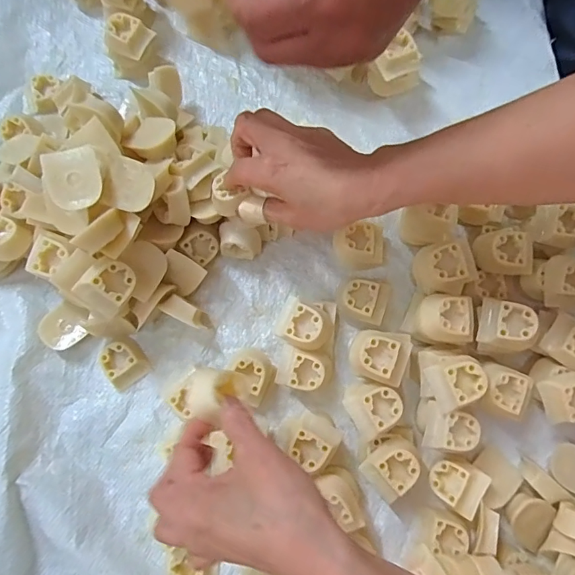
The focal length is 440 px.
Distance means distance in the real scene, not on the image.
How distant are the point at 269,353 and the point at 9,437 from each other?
23.1 cm

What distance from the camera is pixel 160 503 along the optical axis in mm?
271

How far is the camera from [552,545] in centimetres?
34.6

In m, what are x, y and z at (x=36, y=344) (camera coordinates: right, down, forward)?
(-0.231, 0.052, 0.406)

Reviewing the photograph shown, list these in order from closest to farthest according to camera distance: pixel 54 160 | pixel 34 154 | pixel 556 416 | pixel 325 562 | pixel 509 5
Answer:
pixel 325 562 → pixel 54 160 → pixel 556 416 → pixel 34 154 → pixel 509 5

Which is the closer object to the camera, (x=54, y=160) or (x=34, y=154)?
(x=54, y=160)

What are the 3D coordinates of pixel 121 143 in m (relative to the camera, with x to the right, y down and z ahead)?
(-0.144, -0.125, 0.382)

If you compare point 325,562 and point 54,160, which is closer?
point 325,562

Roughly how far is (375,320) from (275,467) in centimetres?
19.0

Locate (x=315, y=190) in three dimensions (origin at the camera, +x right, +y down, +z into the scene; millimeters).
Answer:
(20, -67, 307)

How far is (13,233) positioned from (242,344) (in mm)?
228

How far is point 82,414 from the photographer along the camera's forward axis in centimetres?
40.5

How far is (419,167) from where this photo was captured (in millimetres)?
281

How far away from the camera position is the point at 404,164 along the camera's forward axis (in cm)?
28.7

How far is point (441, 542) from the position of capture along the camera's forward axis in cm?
37.0

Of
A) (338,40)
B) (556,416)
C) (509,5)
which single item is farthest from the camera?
(509,5)

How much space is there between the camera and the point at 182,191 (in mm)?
370

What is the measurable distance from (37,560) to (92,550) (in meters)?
0.053

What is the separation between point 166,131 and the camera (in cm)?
38.0

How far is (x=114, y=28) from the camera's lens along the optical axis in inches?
17.26

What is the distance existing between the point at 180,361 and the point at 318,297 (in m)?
0.145

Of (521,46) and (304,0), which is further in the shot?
(521,46)

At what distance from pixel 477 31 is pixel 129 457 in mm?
553
